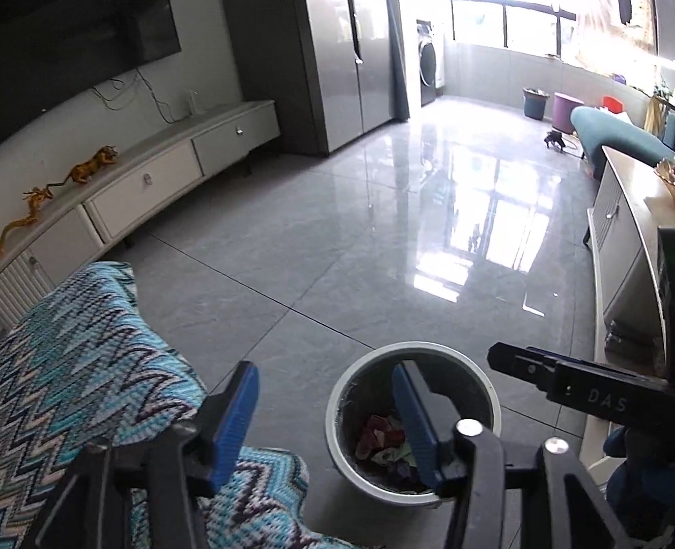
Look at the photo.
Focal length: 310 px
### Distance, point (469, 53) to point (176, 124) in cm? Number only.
303

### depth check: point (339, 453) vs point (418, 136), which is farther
point (418, 136)

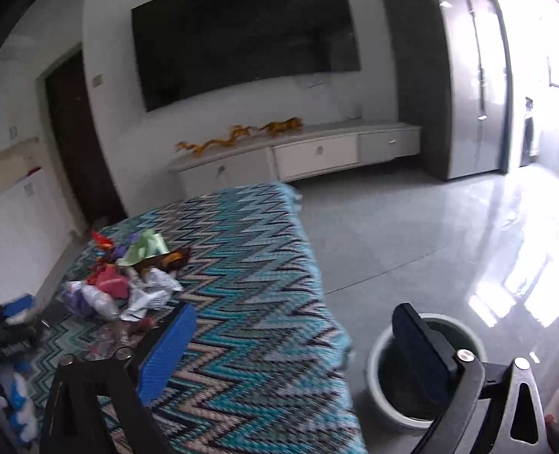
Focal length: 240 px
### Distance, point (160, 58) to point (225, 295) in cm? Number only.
162

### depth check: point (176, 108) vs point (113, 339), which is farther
point (176, 108)

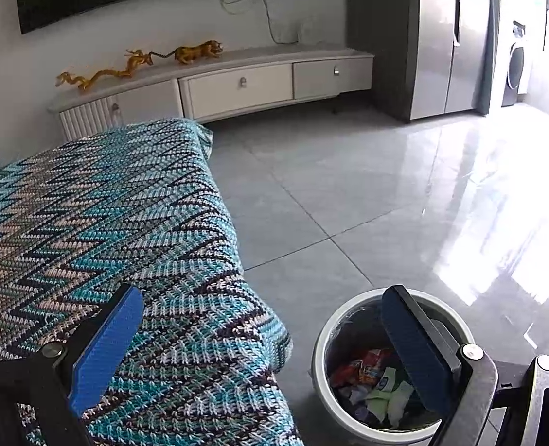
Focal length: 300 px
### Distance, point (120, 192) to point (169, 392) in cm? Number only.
24

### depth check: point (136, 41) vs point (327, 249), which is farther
point (136, 41)

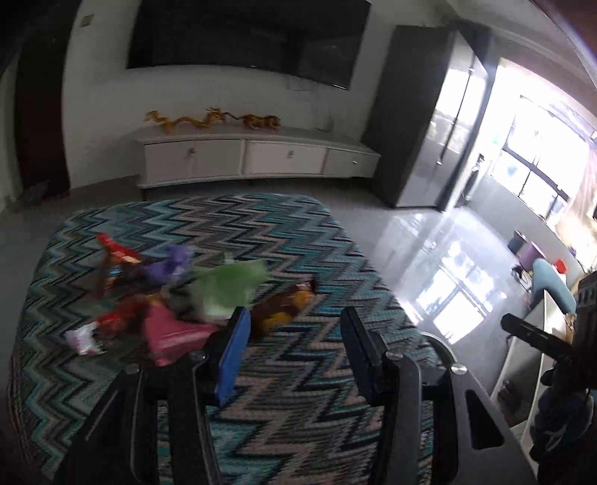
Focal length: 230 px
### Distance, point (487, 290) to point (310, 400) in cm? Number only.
182

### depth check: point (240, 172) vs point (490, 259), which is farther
point (490, 259)

